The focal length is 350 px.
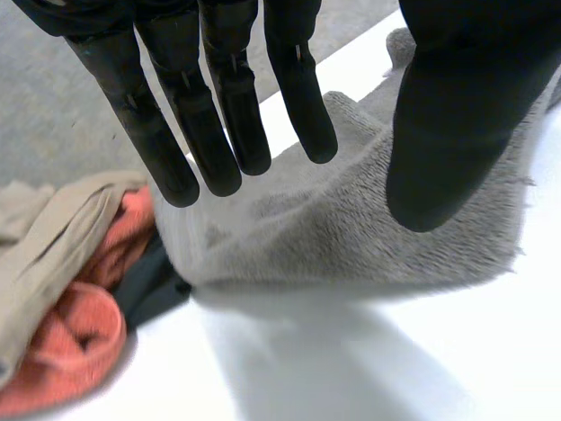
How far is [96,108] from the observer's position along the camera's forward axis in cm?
61.7

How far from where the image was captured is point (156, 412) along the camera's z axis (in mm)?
220

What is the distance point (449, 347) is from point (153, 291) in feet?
0.767

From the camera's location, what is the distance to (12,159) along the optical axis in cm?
58.0

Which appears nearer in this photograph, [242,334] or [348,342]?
[348,342]

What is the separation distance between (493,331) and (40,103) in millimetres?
684

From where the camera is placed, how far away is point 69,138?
0.609 meters

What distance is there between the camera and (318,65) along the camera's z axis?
778mm

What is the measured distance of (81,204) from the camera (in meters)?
0.333

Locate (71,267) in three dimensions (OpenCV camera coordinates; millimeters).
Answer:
(-165, 45, 277)

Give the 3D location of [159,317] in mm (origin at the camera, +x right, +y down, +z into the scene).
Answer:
(-101, 89, 295)

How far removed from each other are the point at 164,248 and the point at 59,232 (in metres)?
0.088

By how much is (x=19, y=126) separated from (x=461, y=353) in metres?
0.684

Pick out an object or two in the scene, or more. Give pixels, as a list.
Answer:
- towel (355,221)

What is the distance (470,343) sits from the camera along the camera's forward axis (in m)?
0.173

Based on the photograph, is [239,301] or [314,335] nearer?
[314,335]

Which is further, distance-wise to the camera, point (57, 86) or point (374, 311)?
point (57, 86)

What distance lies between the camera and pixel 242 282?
0.922 feet
